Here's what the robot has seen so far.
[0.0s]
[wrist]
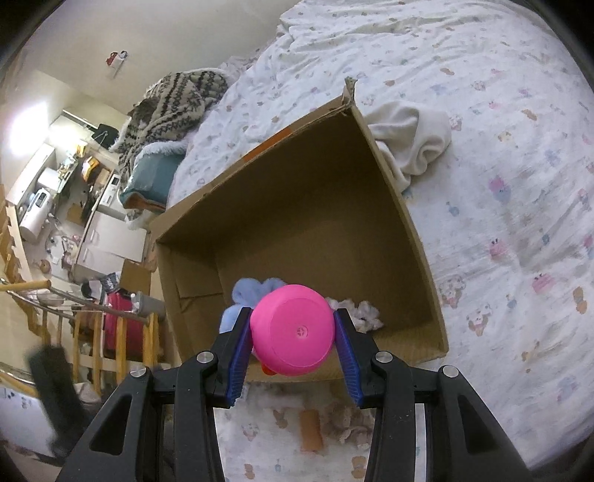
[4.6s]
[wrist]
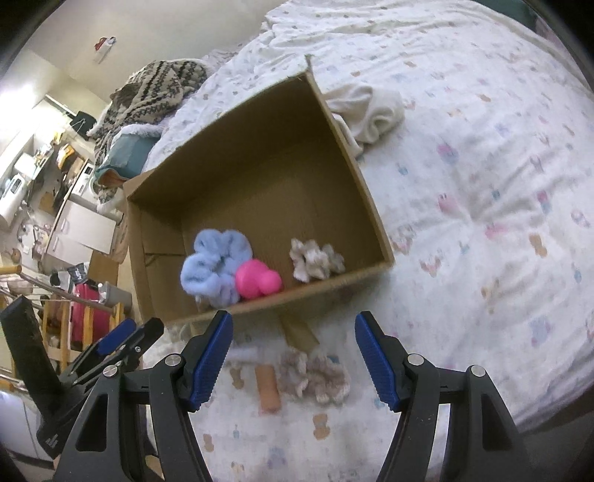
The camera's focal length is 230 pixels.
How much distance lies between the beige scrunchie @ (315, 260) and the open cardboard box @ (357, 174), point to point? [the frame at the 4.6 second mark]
A straight line from the beige scrunchie @ (315, 260) to the open cardboard box @ (357, 174) would be 9.4 cm long.
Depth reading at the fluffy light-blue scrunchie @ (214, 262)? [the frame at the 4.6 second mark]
Measured from the camera, the fluffy light-blue scrunchie @ (214, 262) is 25.0 cm away.
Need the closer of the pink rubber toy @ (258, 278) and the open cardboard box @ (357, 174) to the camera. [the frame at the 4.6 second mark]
Of the pink rubber toy @ (258, 278) and the open cardboard box @ (357, 174), the shallower in depth is the open cardboard box.
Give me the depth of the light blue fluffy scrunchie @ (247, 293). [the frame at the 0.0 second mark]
The distance between the lens and the light blue fluffy scrunchie @ (247, 293) is 24.6 cm.
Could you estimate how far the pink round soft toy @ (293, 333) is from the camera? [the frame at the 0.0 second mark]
The pink round soft toy @ (293, 333) has a depth from the camera of 10.1 cm.
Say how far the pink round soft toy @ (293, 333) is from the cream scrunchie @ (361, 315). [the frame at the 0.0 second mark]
Going straight from the pink round soft toy @ (293, 333) to the cream scrunchie @ (361, 315) covers 12.9 cm.
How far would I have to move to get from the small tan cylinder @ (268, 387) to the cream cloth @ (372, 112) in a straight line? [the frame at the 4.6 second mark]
The real-world distance between the small tan cylinder @ (268, 387) and the cream cloth @ (372, 112) is approximately 34.2 cm.
